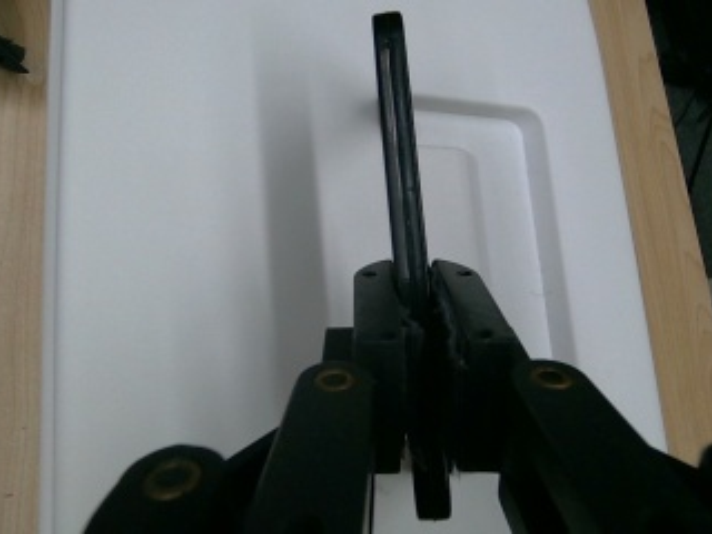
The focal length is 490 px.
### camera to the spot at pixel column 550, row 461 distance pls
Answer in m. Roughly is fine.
Looks like 0.06 m.

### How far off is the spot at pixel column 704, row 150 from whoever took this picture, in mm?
It's 1354 mm away.

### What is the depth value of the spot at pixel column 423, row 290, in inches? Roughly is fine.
4 in, roughly.

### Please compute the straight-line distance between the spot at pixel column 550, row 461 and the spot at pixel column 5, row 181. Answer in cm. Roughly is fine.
They're about 27 cm apart.

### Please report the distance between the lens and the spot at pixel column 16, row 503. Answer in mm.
Looks like 218 mm.

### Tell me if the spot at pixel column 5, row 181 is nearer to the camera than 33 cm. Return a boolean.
True

